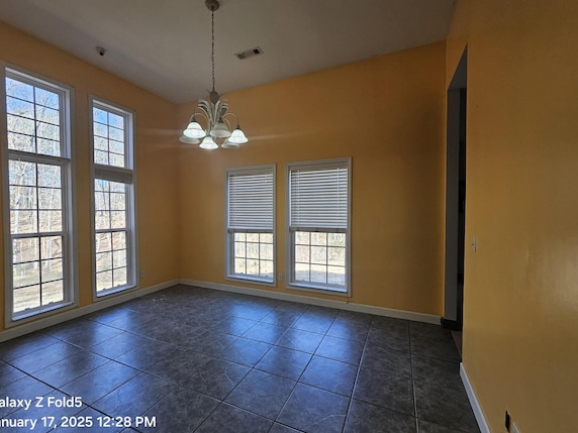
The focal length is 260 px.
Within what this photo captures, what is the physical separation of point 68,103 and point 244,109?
2.38 m

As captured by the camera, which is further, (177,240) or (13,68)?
(177,240)

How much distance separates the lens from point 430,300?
3.25 meters

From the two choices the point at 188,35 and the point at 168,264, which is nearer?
the point at 188,35

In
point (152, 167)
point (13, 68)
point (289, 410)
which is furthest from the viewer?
point (152, 167)

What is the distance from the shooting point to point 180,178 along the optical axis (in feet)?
16.2

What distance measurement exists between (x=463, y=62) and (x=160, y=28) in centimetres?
313

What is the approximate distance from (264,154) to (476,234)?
306 centimetres

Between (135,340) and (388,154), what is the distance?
3.73 metres

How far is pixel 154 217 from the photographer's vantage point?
14.8ft

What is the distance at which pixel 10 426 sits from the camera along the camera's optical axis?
5.25ft

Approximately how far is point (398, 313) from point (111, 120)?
504 centimetres

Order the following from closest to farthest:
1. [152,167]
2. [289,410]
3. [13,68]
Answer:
[289,410] < [13,68] < [152,167]

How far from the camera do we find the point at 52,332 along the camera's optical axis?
9.55ft

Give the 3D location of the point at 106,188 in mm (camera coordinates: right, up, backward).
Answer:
(-2764, 427, -3802)

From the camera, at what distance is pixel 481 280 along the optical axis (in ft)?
5.83

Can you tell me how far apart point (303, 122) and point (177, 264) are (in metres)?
3.54

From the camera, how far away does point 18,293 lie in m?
2.87

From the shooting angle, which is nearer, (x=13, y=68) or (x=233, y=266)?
(x=13, y=68)

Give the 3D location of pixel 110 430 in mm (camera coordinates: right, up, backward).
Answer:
(-1142, -1369, -1603)

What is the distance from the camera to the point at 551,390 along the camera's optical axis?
3.22ft

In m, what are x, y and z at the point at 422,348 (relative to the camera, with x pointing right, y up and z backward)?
(1.36, -1.35, -2.65)

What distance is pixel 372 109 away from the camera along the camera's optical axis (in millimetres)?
3481
